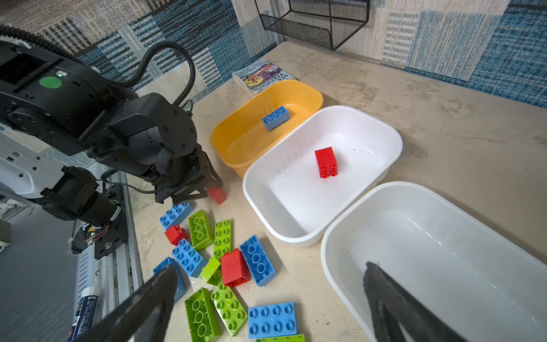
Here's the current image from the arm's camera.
Input: Along the direction of approach, how far does the white container at pixel (297, 201) lie ahead of the tips in centimeters?
Output: Something like 22.6 centimeters.
Input: Estimate the distance between the fingertips and the red lego at pixel (236, 274). Report lengths in centimeters.
Output: Something like 21.6 centimeters.
Input: What direction, left or right, puts the gripper in line with the white container at pixel (297, 201)?
Output: Right!
